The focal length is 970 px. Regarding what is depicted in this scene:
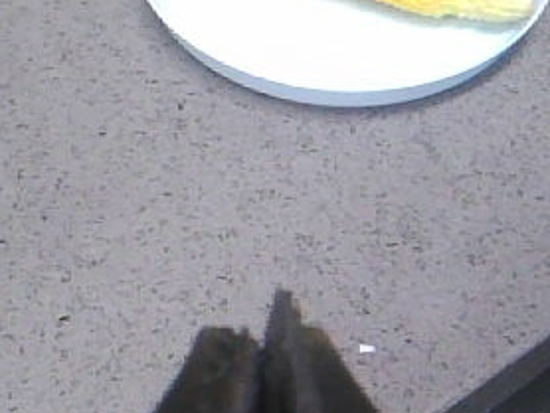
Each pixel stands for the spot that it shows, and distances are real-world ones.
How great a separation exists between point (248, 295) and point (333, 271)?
0.031 metres

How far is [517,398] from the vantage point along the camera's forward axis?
370mm

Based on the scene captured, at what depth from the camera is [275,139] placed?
0.378 metres

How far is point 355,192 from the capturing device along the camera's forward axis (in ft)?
1.192

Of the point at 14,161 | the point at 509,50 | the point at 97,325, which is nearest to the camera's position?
the point at 97,325

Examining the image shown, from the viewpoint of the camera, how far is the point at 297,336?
117 millimetres

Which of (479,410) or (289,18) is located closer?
(479,410)

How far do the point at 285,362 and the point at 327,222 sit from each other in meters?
0.245

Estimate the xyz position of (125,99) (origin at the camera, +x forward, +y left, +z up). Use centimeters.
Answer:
(38.9, 6.0, 4.3)

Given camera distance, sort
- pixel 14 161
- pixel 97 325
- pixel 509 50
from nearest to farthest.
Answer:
pixel 97 325 < pixel 14 161 < pixel 509 50

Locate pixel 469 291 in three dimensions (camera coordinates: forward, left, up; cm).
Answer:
(33.9, -6.8, -2.9)

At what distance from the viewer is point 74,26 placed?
0.415 m

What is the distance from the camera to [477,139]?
0.380 metres

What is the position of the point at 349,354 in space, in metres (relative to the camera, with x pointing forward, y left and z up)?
(0.324, -0.025, -0.049)

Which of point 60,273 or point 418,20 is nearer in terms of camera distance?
point 60,273

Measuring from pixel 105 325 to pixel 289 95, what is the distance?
0.117 metres

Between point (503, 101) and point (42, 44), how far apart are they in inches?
7.60

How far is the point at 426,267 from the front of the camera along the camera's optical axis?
344 mm

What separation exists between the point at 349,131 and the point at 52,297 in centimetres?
13.0

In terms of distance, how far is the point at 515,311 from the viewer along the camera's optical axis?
0.334 metres

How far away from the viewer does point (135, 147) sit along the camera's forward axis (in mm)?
375

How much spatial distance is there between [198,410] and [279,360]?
0.019 meters

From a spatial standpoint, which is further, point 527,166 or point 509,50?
point 509,50
